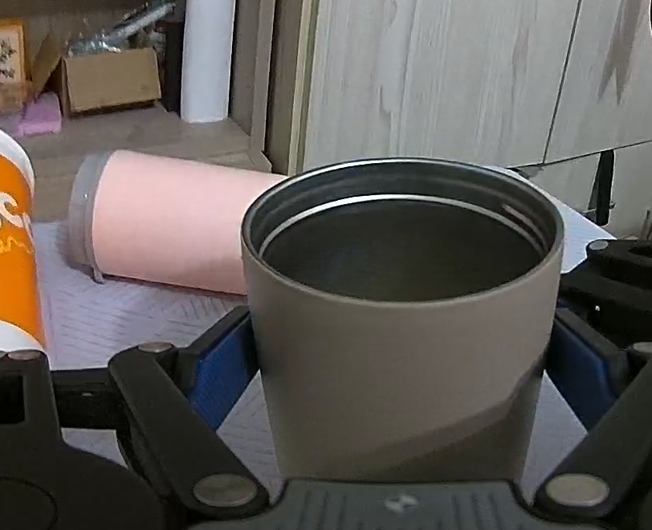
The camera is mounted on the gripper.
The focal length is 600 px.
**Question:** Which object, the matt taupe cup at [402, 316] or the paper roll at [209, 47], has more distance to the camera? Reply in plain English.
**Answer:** The paper roll is more distant.

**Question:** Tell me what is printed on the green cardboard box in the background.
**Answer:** The cardboard box in the background is brown, not green, and no print is legible on it.

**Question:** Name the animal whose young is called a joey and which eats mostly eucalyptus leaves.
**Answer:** The koala

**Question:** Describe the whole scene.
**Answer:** A gripper with black fingers and blue pads holds an open taupe cup above a light, textured surface. A pink tumbler lies on its side behind it, with part of an orange and white container at the left edge. In the background are pale wood-grain panels, an open cardboard box and a white roll.

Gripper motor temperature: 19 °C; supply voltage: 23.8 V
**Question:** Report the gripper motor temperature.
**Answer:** 19 °C

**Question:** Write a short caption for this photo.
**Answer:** A robotic gripper holds a taupe cup near a toppled pink tumbler.

